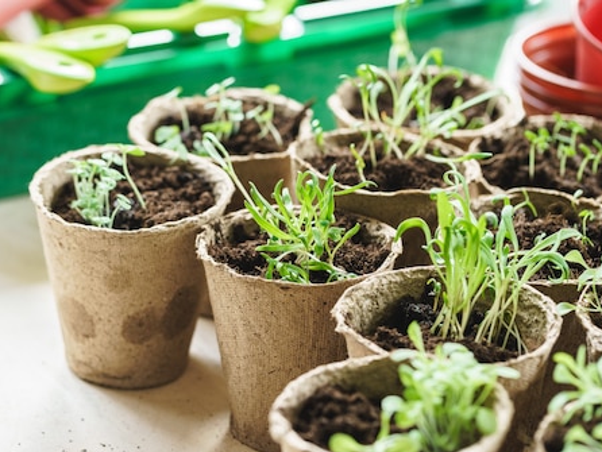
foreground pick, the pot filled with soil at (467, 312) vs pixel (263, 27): the pot filled with soil at (467, 312)
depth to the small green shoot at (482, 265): 24 inches
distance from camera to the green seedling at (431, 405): 21 inches
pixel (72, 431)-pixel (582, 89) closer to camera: pixel (72, 431)
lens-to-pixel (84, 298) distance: 27 inches
